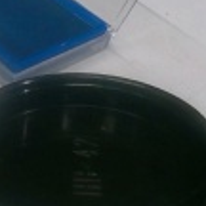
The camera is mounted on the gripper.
| camera depth of point [109, 20] (centimeters) | 32.2 |
| closest to lens, point [113, 10] or point [65, 107] | point [65, 107] |
| camera range to point [165, 59] (centimeters) | 30.4 |
| point [84, 124] camera distance (centimeters) | 9.9 |
| distant one of point [10, 52], point [146, 92] | point [10, 52] |
